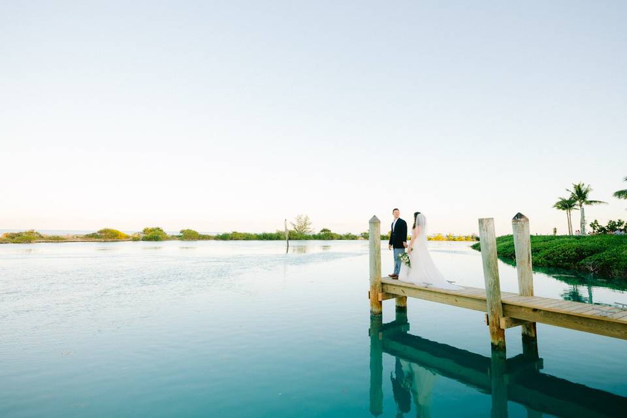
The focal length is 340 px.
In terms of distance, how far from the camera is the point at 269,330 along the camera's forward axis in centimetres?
969

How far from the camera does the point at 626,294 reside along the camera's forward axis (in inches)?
578

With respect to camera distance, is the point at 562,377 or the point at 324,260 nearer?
the point at 562,377

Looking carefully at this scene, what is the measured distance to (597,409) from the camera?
542 cm

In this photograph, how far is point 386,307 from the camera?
13.0 metres

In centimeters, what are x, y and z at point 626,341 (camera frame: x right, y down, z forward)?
(827, 351, 886)

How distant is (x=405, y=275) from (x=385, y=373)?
13.0ft

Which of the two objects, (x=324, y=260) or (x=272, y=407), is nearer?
(x=272, y=407)

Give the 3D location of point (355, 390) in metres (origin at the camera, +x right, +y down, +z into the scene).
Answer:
(0.77, 3.33, 6.14)

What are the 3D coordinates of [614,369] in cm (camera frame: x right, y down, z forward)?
(634, 338, 706)

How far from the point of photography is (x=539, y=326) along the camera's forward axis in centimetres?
1048

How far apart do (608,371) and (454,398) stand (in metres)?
3.75

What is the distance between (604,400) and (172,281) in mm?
17732

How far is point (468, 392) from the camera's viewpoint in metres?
6.18

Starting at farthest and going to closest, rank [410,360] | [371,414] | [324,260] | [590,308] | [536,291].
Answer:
1. [324,260]
2. [536,291]
3. [410,360]
4. [590,308]
5. [371,414]

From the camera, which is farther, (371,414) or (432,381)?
(432,381)

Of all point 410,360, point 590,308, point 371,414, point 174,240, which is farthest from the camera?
point 174,240

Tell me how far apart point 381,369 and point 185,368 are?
13.5ft

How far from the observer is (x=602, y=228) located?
37656mm

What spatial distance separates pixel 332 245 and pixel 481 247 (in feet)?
170

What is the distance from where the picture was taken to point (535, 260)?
93.4ft

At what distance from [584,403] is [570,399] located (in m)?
0.22

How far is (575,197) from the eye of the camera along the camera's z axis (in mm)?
52281
